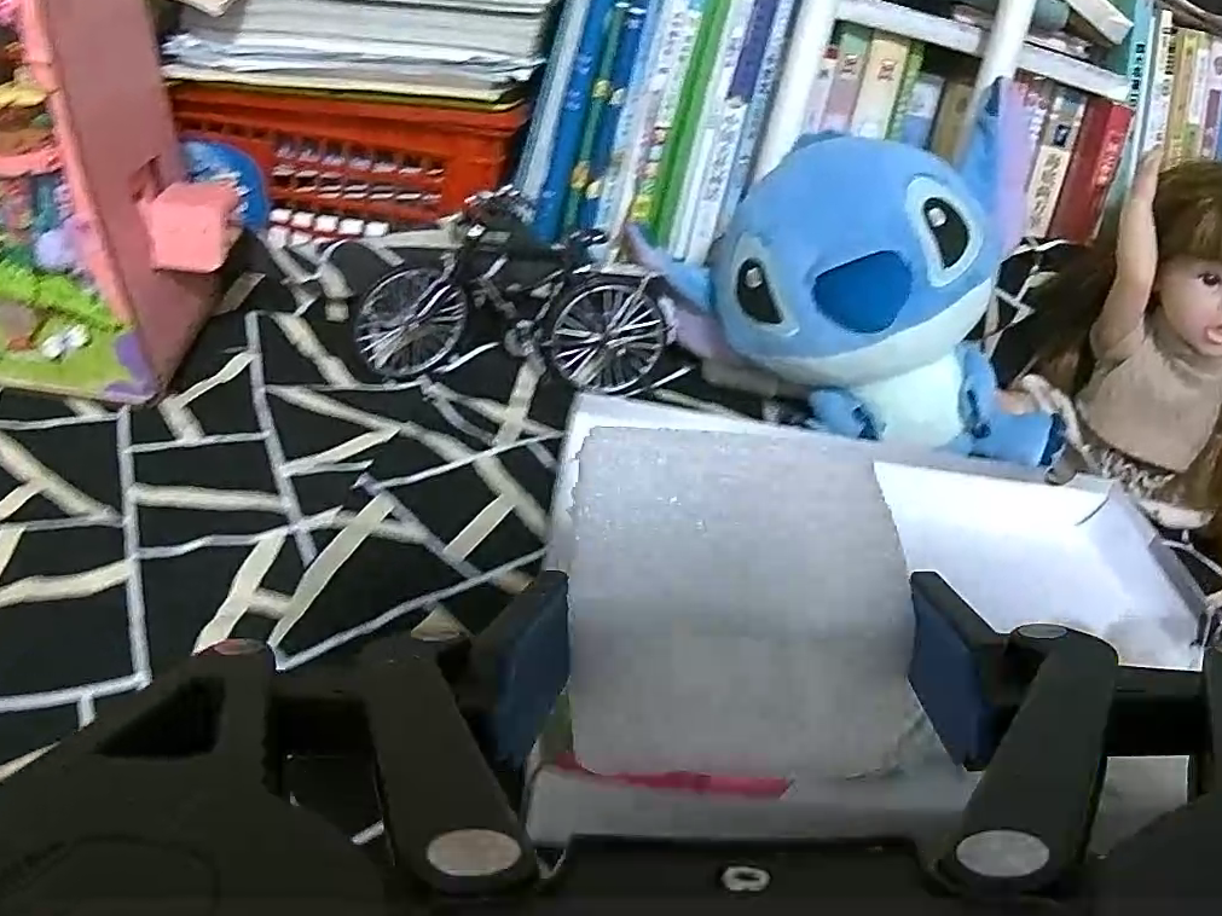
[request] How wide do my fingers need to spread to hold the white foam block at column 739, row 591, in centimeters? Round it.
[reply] 5 cm
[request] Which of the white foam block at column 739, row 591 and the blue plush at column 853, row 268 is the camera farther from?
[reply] The blue plush is the more distant one.
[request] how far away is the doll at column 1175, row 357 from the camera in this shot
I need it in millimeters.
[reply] Approximately 479 mm.
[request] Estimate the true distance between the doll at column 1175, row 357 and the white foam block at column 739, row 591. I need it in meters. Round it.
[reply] Around 0.43 m.
